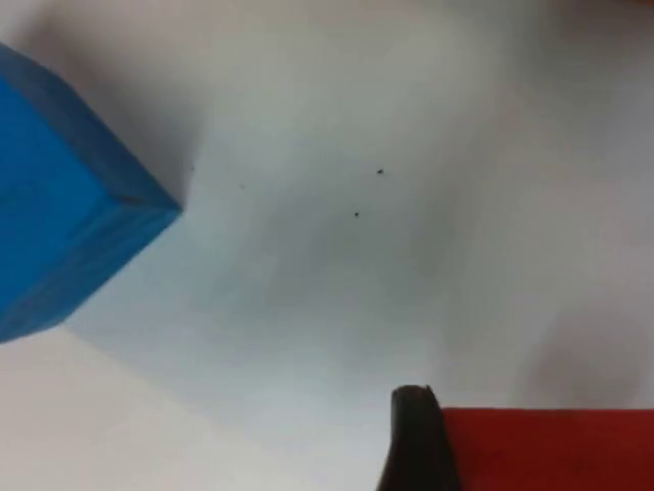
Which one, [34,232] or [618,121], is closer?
[34,232]

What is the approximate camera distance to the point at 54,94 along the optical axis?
14.4cm

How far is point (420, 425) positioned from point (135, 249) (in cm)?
9.4

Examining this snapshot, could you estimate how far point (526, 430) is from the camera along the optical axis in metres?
0.107

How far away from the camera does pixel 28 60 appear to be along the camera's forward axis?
0.149 meters

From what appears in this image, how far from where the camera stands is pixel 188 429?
17.4 centimetres

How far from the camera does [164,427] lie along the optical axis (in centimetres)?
17.4

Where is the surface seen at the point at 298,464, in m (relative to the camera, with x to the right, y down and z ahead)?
(-0.008, 0.056, 0.174)

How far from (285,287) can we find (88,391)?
2.43 inches

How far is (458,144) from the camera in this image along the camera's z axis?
164mm

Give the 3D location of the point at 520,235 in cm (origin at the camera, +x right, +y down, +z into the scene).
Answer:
(5.2, -0.7, 16.6)

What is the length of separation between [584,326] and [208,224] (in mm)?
104

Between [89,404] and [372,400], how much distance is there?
78 mm

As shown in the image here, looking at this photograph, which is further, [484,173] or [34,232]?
[484,173]

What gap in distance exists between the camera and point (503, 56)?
0.161m

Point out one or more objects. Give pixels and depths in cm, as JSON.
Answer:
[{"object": "red cube", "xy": [558, 448], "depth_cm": 10.4}, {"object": "blue cube", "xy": [61, 198], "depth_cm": 11.9}]

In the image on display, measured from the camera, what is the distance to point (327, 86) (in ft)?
0.533
